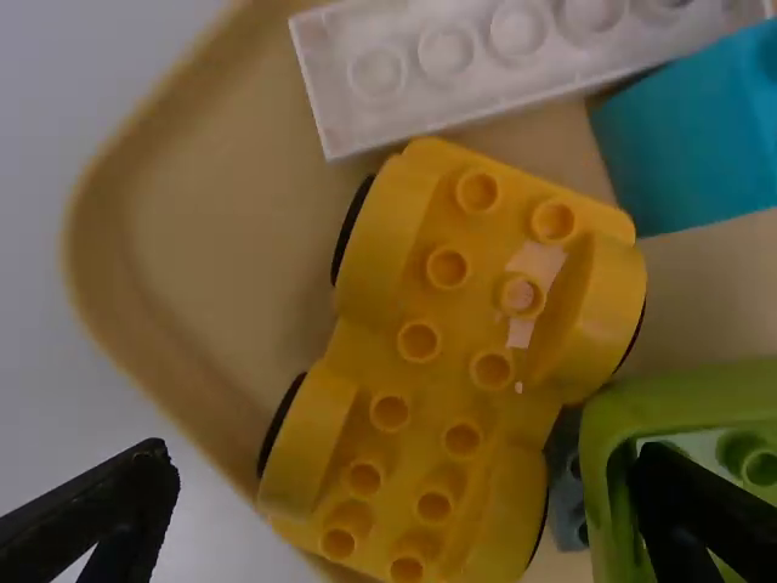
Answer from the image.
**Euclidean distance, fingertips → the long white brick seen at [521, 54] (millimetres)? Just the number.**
93

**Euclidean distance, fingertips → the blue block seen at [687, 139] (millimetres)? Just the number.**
88

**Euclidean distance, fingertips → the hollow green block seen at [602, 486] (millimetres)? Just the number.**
38

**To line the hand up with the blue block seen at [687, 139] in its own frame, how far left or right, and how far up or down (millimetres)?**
58 right / 59 up

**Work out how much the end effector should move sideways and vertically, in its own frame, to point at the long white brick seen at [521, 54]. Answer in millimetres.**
27 right / 75 up

